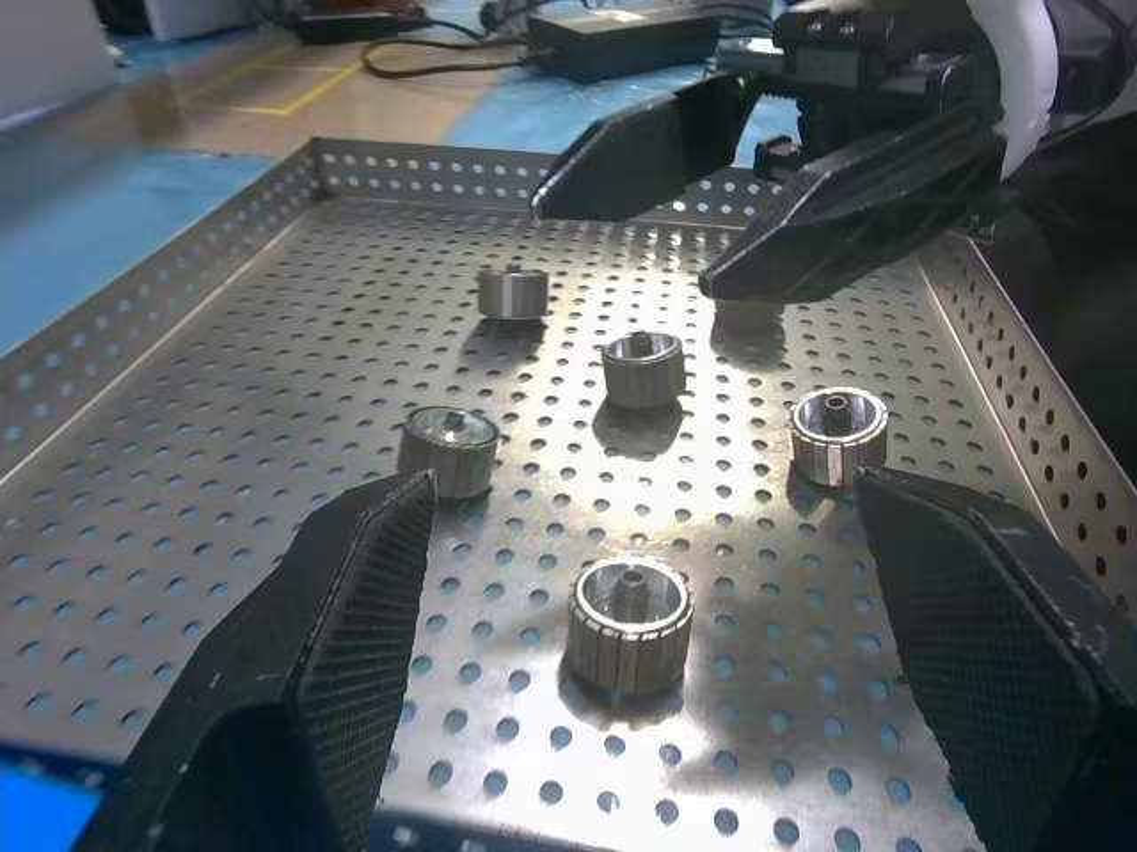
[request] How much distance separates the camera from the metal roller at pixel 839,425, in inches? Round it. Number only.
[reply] 11
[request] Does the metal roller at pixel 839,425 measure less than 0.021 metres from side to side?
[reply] nope
